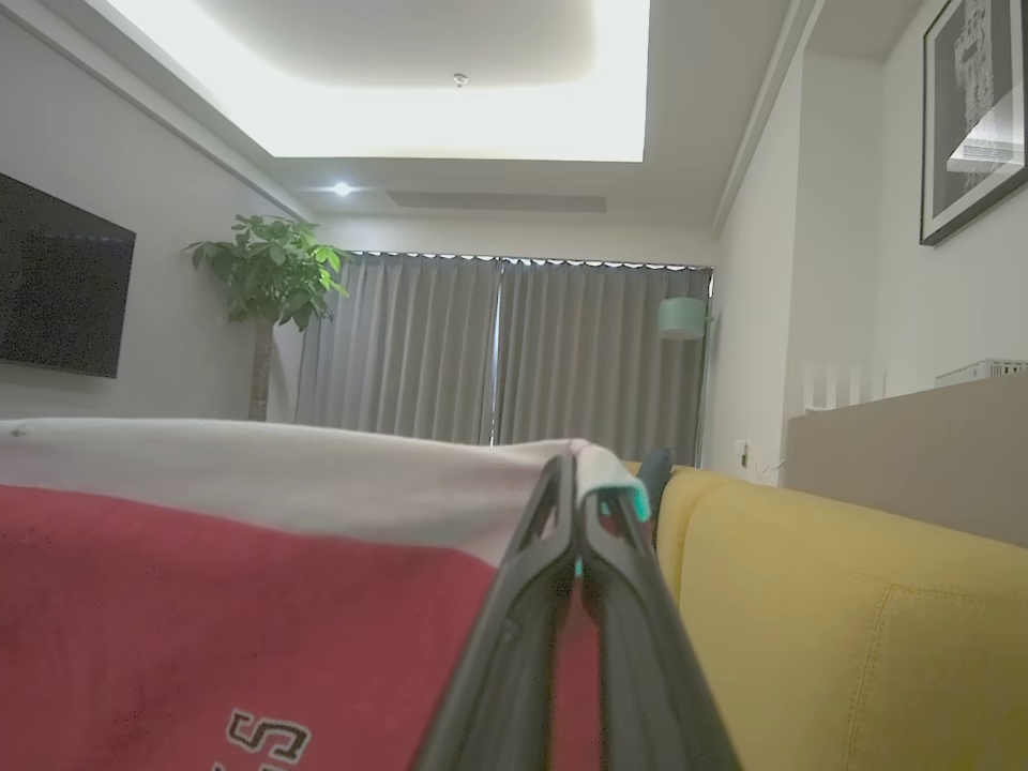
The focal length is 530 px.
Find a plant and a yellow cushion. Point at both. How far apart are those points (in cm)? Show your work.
Plant: pixel (276, 269), depth ≈ 313.6 cm
Yellow cushion: pixel (909, 646), depth ≈ 41.4 cm
Gap in the image plane ≈ 234.1 cm
Depth gap = 313.6 − 41.4 = 272.2 cm
Total distance = √(gap in the image plane² + depth gap²) = √(234.1² + 272.2²) = 359.0 cm
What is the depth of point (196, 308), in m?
2.998
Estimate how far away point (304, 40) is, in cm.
229.4
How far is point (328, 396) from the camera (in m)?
4.042
